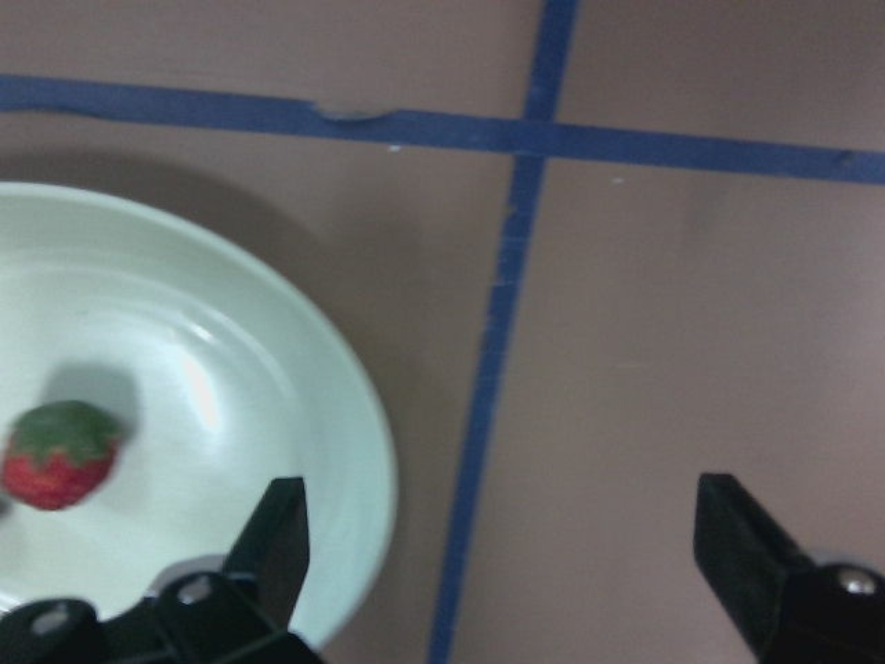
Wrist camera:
With respect to the fingertips, the plate at (136, 314) shows up on the left side of the frame.
In image terms, to be aligned with the gripper, the strawberry at (62, 443) must travel to the right.
Looking at the image, the plate at (136, 314) is positioned relative to the strawberry at (62, 443) in this vertical direction: up.
